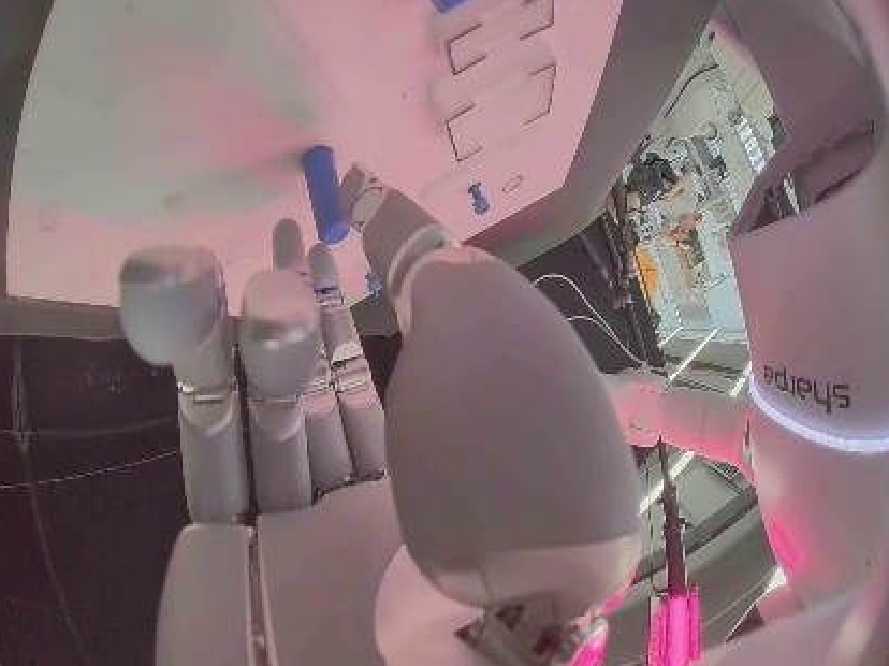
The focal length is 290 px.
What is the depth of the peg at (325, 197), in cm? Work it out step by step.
Physical span ≈ 4.6 cm
Opposite edges: (314, 146), (336, 242)
Span in the image = √((336 − 314)² + (242 − 146)²) = 98 px
Distance = focal length × physical span / span in the image = 290 × 4.6 / 98 = 13.6 cm
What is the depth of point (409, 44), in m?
0.11
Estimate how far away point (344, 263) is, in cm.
27.8
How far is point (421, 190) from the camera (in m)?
0.22
